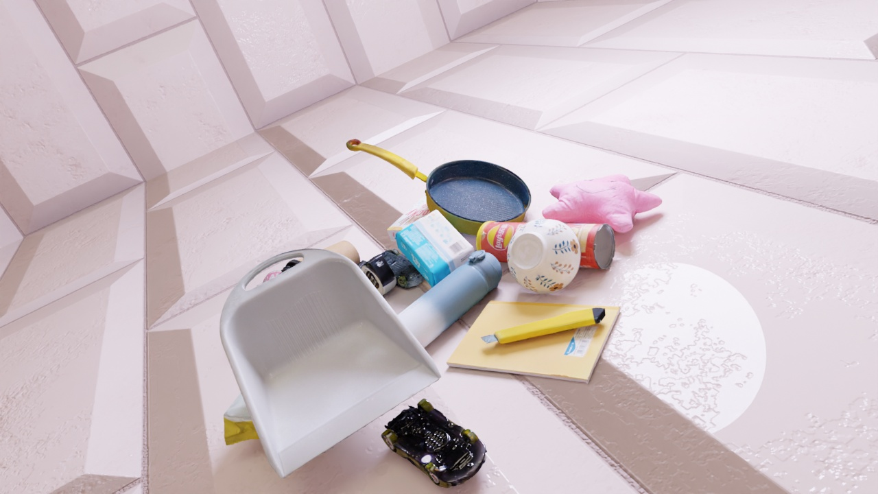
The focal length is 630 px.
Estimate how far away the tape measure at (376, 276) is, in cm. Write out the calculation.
Opposite edges: (372, 257), (388, 292)
Actual span across the view ≈ 6.8 cm
Span in pixels = √((388 - 372)² + (292 - 257)²) = 38 px
Distance from the camera = focal length · actual span / span in pixels = 630 · 6.8 / 38 = 112.7 cm
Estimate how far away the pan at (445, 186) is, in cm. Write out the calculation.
Opposite edges: (348, 149), (520, 178)
Actual span across the view ≈ 32.4 cm
Span in pixels = √((520 - 348)² + (178 - 149)²) = 174 px
Distance from the camera = focal length · actual span / span in pixels = 630 · 32.4 / 174 = 117.3 cm
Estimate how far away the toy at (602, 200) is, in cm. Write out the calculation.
Opposite edges: (551, 187), (655, 207)
Actual span across the view ≈ 17.9 cm
Span in pixels = √((655 - 551)² + (207 - 187)²) = 106 px
Distance from the camera = focal length · actual span / span in pixels = 630 · 17.9 / 106 = 106.4 cm
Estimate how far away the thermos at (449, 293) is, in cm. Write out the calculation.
Opposite edges: (410, 332), (496, 260)
Actual span across the view ≈ 17.1 cm
Span in pixels = √((496 - 410)² + (332 - 260)²) = 112 px
Distance from the camera = focal length · actual span / span in pixels = 630 · 17.1 / 112 = 96.2 cm
